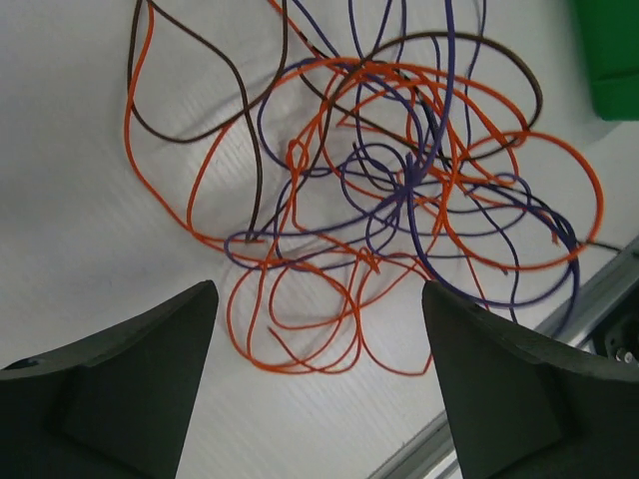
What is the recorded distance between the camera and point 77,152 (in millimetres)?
166

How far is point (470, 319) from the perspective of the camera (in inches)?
4.08

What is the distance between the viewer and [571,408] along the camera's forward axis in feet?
0.20

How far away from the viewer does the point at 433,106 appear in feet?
0.69

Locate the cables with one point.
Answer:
(399,191)

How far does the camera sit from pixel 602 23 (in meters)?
0.25

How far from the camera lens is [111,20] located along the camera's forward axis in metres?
0.16

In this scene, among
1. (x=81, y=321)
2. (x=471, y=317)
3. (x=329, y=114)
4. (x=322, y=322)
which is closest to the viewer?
(x=471, y=317)

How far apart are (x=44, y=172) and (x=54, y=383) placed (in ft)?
0.45

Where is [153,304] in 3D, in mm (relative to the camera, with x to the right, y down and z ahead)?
(-83, 29, 191)

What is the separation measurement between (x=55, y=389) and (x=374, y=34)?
21.2 cm

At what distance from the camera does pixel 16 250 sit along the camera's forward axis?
0.17 metres

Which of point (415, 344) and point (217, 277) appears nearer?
point (217, 277)

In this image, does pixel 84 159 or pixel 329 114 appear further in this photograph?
pixel 329 114

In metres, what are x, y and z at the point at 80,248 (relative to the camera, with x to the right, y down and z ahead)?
(-0.108, 0.001, 0.174)

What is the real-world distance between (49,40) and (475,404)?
200mm

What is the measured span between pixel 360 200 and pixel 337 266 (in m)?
0.04

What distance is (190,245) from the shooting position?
0.19 metres
